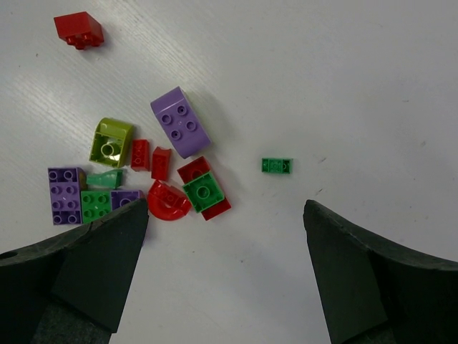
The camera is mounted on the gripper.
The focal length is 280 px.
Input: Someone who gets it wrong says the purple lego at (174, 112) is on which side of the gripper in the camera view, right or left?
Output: right
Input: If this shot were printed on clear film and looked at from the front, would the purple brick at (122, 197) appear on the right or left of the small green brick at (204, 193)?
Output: left
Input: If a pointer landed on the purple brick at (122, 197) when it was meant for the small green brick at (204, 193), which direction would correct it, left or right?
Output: right
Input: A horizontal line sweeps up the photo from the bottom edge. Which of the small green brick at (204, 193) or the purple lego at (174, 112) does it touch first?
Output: the small green brick
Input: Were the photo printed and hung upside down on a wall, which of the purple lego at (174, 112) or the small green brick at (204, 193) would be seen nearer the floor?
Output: the purple lego
